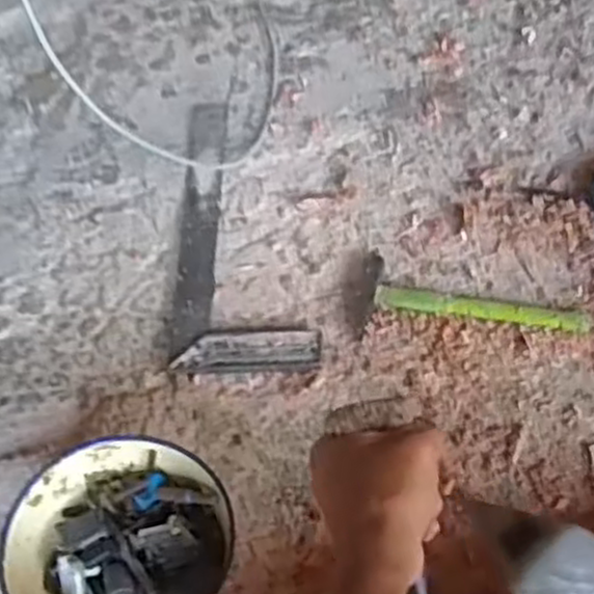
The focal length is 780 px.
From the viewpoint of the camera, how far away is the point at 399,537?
41.6cm

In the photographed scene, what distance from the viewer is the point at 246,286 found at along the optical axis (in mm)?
861

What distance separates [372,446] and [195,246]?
1.606ft

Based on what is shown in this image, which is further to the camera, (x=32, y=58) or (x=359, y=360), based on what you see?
(x=32, y=58)

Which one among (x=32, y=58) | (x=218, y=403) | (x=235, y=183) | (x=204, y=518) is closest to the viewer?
(x=204, y=518)

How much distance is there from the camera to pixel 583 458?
0.70m

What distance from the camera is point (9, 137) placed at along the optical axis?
104.1cm

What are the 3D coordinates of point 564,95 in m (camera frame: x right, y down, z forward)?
(0.315, -0.229, 0.938)

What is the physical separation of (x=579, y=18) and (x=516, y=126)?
200 mm

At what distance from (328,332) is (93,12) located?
1.879 ft

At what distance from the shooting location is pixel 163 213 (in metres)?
0.94

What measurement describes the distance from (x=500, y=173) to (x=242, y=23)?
0.40 m

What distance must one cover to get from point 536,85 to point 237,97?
35.3 cm

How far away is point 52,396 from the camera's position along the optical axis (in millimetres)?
831

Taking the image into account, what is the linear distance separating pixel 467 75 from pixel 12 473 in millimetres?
677

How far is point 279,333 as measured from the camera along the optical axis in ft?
2.69

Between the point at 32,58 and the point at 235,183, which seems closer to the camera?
the point at 235,183

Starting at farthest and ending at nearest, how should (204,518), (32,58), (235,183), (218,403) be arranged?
1. (32,58)
2. (235,183)
3. (218,403)
4. (204,518)

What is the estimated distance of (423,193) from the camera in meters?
0.89

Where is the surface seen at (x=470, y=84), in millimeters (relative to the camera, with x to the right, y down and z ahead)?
(211, -243, 973)

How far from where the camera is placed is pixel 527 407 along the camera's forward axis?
2.414 feet

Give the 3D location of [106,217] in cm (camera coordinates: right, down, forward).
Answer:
(-20.4, -7.8, 94.5)
